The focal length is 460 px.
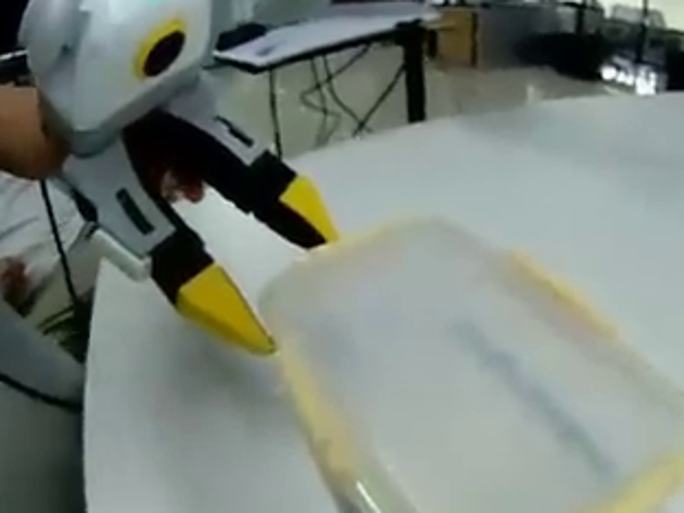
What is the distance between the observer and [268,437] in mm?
231

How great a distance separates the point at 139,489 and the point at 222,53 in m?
0.71

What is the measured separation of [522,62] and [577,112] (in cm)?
461.2

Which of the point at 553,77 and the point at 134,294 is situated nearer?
the point at 134,294

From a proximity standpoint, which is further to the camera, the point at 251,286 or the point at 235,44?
the point at 235,44

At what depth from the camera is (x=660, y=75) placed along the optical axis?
348.3 centimetres

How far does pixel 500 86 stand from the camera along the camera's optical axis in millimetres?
3871

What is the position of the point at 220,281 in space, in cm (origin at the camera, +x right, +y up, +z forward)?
(-5.3, -0.9, 19.8)

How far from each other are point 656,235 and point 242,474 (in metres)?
0.35

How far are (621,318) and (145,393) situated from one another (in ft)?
1.02

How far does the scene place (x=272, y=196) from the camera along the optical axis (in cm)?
23.4

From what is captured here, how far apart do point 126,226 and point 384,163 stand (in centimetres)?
36.5

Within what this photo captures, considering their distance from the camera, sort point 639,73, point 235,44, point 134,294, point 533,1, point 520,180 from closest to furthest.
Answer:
point 134,294 → point 520,180 → point 235,44 → point 639,73 → point 533,1

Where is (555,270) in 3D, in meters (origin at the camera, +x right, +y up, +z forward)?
(0.147, -0.007, 0.298)

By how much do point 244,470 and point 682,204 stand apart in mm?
429

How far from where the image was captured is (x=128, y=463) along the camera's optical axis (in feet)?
0.78

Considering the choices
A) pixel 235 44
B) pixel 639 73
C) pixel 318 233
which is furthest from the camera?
pixel 639 73

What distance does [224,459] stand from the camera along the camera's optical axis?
22.5 centimetres

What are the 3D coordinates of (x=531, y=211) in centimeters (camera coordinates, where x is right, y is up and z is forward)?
(15.9, 4.2, 37.3)

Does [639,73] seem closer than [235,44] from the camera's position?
No

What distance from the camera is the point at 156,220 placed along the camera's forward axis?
197 millimetres

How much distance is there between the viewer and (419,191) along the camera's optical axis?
17.14 inches

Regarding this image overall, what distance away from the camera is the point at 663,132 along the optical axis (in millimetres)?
537
